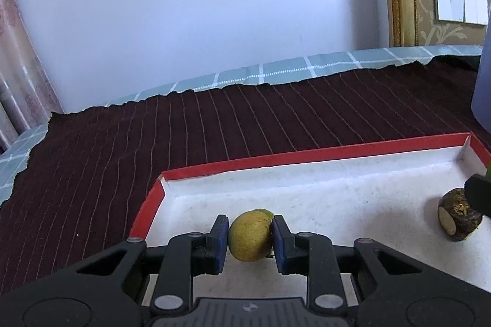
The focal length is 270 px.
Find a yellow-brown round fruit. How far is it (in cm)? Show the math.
Pixel: (250, 236)
Edge pixels: (249, 262), (252, 210)
Size in pixels = sqrt((252 - 249)^2 + (262 - 210)^2) = 52 px
Real size ≈ 2.7 cm
Distance = focal length * real size / size in pixels = 270 * 2.7 / 52 = 14.0 cm
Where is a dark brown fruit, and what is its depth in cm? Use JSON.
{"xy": [459, 217], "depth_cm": 15.6}
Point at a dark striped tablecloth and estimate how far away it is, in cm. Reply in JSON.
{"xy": [216, 132], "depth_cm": 35.6}
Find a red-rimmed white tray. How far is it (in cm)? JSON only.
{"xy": [310, 155], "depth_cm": 23.6}
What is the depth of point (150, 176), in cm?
31.3
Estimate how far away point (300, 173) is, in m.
0.244
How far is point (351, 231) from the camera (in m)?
0.201
